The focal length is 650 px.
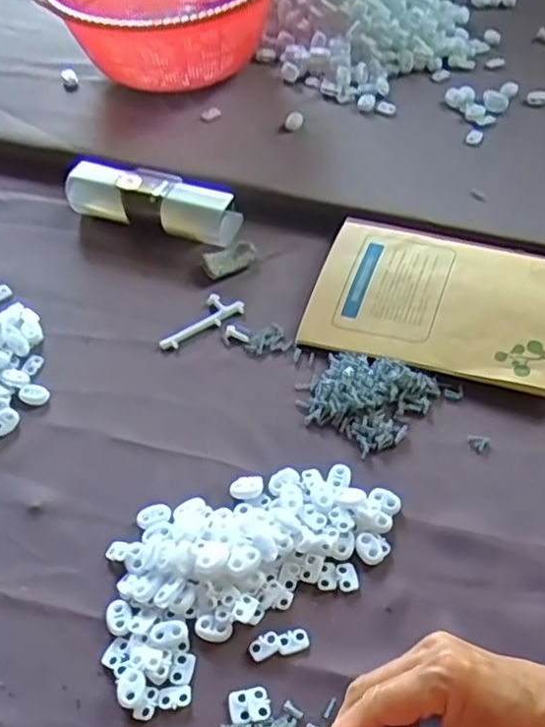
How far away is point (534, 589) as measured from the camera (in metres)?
0.376

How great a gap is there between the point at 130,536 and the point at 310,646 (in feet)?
0.462

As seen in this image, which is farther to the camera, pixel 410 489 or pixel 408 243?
pixel 408 243

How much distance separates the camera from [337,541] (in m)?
0.403

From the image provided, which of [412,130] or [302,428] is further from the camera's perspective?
[412,130]

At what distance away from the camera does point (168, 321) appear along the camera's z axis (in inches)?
22.34

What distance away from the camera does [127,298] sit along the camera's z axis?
0.596m

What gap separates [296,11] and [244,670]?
731 millimetres

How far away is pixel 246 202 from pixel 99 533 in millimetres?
345

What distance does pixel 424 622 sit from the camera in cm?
36.7

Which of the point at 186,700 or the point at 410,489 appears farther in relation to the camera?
the point at 410,489

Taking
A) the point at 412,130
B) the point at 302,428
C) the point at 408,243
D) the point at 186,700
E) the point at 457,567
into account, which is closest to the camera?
the point at 186,700

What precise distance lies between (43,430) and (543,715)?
0.390 meters

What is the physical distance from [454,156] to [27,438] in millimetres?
463

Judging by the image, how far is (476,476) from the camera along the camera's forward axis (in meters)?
0.436

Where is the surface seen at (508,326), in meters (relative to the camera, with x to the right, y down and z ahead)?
(0.181, -0.026, 0.501)

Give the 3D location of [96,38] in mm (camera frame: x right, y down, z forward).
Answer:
(-173, -316, 757)

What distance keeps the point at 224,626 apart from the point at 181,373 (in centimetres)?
21.5

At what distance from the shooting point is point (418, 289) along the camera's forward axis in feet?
1.768

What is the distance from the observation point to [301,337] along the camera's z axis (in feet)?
1.757

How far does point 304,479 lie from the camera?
444mm

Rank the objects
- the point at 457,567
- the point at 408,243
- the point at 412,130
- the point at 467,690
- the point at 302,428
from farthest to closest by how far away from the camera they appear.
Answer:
the point at 412,130 > the point at 408,243 > the point at 302,428 > the point at 457,567 > the point at 467,690

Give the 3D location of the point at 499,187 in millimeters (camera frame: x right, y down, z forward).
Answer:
(206, -153, 616)
